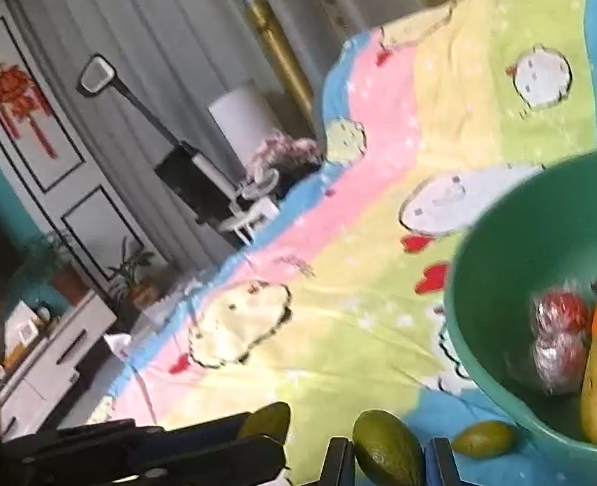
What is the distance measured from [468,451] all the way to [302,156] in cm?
77.9

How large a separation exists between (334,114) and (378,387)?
0.529 metres

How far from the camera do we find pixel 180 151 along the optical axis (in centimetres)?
145.1

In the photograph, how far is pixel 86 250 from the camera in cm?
231.8

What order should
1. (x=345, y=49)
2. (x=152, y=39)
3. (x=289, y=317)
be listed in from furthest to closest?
(x=152, y=39) > (x=345, y=49) > (x=289, y=317)

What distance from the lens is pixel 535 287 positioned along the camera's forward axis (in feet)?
0.721

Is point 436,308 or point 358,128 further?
point 358,128

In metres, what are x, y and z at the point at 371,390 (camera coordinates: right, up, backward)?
(0.046, -0.094, -0.261)

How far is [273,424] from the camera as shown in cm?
15.5

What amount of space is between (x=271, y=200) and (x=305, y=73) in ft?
1.617

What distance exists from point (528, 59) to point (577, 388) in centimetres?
41.5

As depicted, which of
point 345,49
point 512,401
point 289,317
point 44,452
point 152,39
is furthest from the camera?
point 152,39

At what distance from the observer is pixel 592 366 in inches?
4.59

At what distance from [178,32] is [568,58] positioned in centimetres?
139.9

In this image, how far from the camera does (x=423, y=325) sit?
29.1 centimetres

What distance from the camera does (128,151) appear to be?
2.087m

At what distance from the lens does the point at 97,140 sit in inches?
88.12

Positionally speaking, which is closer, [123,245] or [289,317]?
[289,317]

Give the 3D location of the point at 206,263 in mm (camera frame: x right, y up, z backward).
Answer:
(-488, -92, -2250)

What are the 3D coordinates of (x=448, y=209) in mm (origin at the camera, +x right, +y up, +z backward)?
(152, 38, -426)

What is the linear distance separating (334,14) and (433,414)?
108.0cm

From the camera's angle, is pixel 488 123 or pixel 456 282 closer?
pixel 456 282

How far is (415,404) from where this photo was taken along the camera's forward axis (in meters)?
0.229
